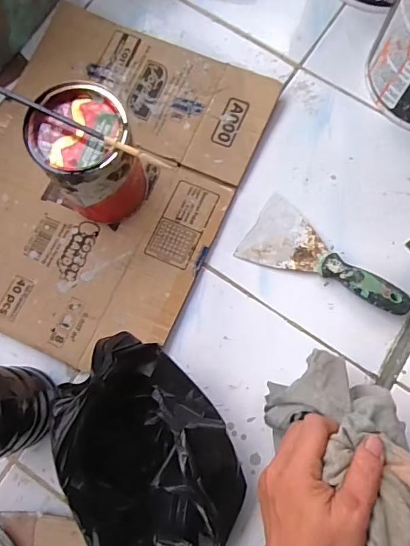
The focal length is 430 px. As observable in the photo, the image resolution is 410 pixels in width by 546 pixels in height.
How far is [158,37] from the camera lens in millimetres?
607

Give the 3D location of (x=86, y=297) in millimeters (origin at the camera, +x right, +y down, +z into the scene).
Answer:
(-141, 30, 513)

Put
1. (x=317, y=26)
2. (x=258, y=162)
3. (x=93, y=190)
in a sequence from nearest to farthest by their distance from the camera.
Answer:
(x=93, y=190), (x=258, y=162), (x=317, y=26)

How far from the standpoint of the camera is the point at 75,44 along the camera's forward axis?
0.607 meters

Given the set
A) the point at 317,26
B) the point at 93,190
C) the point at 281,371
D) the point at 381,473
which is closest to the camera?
the point at 381,473

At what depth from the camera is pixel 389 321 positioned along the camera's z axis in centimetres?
50.6

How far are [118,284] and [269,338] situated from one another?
19.0 centimetres

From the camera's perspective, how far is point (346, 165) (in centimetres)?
55.8

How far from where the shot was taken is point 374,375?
0.492 metres

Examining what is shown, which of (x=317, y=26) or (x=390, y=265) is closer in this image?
(x=390, y=265)

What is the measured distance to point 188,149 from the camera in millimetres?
558

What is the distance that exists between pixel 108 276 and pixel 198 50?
34.4cm

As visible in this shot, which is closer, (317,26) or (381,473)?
(381,473)

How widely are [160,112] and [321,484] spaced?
0.473m

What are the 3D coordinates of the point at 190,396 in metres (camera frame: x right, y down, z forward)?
(-0.014, 0.123, 0.432)

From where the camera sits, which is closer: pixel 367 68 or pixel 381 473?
pixel 381 473

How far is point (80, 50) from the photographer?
60.1 centimetres

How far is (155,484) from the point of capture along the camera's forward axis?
40.3cm

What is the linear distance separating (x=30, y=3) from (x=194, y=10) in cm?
22.5

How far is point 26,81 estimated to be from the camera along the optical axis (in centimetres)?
57.7

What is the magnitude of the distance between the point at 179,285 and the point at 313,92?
32.1 cm

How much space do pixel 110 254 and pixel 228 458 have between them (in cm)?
26.7

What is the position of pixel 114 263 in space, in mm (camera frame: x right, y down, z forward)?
(-109, -11, 520)
